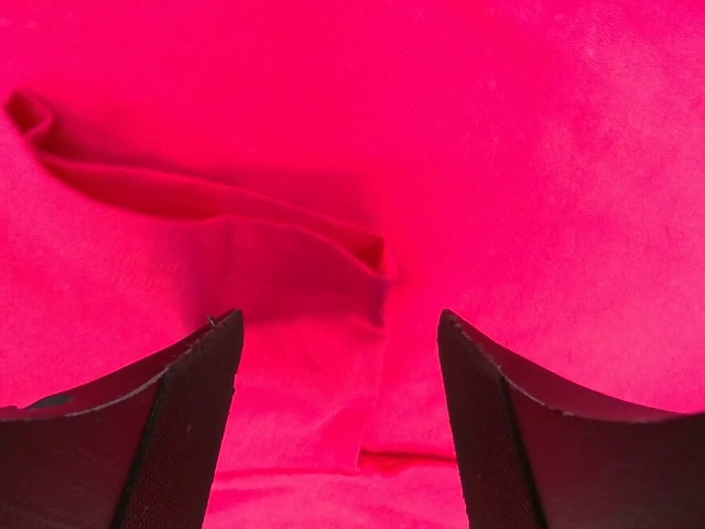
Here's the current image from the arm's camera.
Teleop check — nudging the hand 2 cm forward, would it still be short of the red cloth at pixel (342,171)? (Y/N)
Y
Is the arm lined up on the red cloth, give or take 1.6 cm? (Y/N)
N
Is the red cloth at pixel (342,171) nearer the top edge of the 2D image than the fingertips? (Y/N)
Y
